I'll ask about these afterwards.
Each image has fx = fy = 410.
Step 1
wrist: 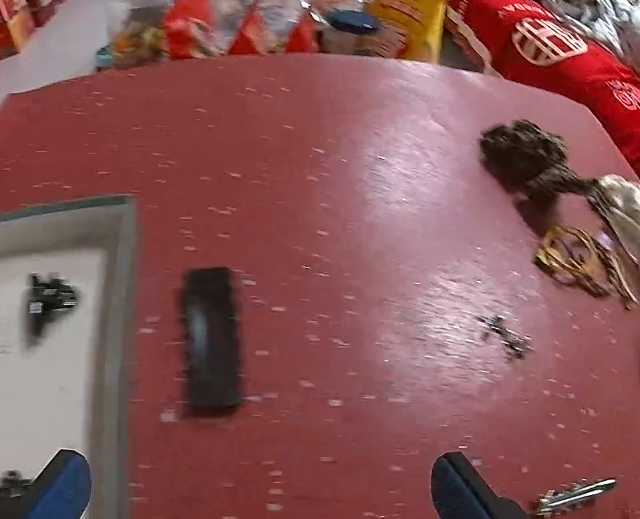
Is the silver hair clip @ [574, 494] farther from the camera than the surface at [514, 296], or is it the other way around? surface at [514, 296]
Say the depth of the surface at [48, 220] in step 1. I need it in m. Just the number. 0.22
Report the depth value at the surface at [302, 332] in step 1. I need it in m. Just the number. 0.22
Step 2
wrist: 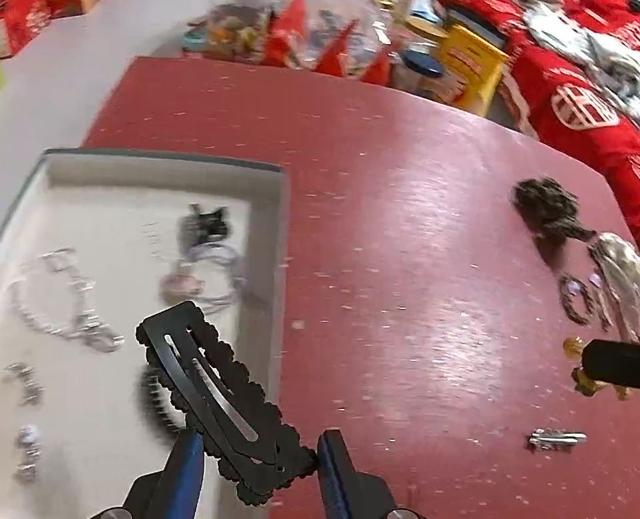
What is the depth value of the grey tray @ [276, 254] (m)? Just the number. 0.28
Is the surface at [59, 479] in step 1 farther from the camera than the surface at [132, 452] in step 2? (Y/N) N.
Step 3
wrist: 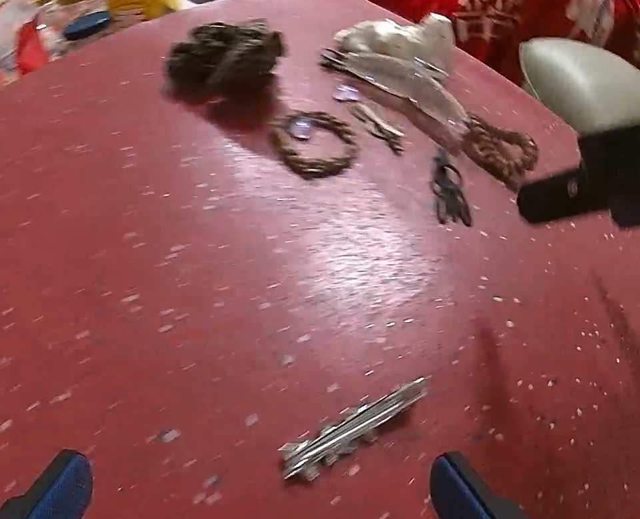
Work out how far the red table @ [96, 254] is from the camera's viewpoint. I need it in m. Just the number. 0.20
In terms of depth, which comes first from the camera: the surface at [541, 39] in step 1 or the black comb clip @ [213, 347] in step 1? black comb clip @ [213, 347] in step 1
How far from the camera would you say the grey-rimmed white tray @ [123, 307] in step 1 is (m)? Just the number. 0.19
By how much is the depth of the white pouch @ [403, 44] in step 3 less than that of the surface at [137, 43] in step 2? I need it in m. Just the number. 1.29
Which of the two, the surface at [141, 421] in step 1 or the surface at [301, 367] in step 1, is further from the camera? surface at [301, 367] in step 1
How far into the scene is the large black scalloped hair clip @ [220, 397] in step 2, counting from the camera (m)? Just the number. 0.13
